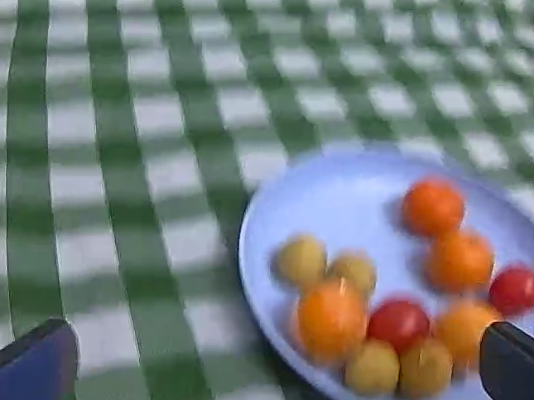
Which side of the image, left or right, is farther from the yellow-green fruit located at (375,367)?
left
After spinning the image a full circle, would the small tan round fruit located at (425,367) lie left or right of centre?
right
